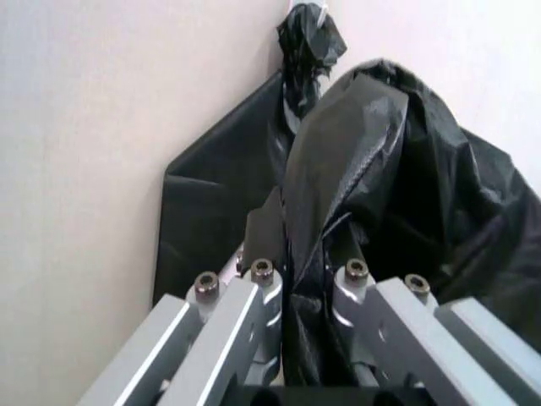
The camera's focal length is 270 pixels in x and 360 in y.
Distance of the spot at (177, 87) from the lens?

30.0 centimetres

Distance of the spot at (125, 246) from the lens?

31.9 centimetres

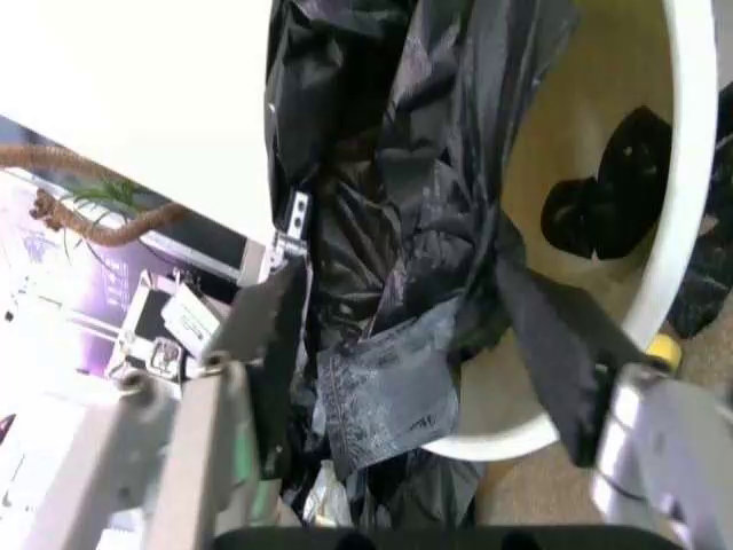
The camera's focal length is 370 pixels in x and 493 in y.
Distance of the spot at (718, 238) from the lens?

44.4 centimetres

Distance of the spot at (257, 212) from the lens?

68.3 centimetres

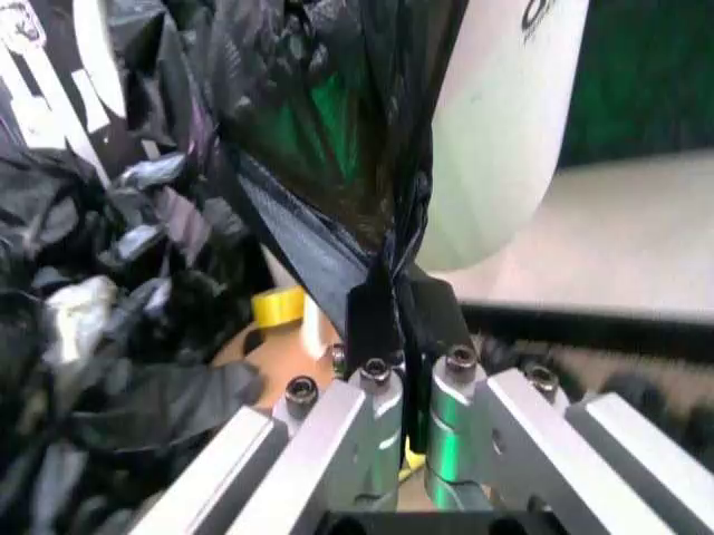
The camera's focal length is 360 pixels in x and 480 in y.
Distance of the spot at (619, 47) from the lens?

33.7 centimetres

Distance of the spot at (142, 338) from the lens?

65.8 centimetres

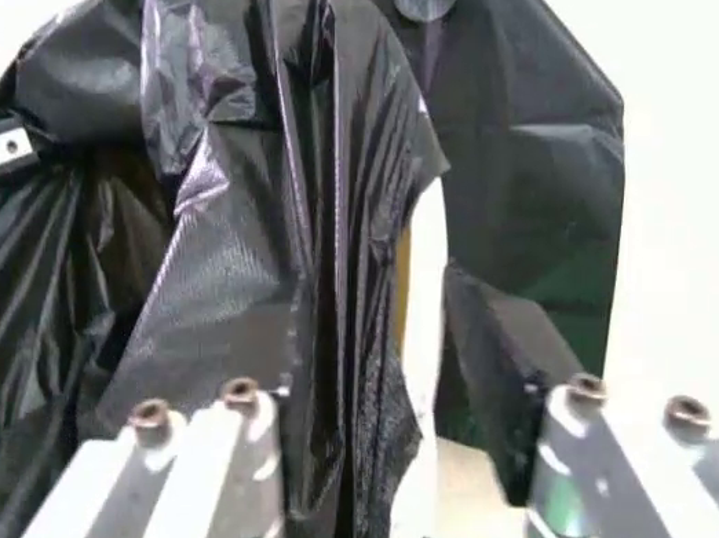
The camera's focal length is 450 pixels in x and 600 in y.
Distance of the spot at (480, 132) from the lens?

37.7 centimetres

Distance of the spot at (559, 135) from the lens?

35.9 centimetres

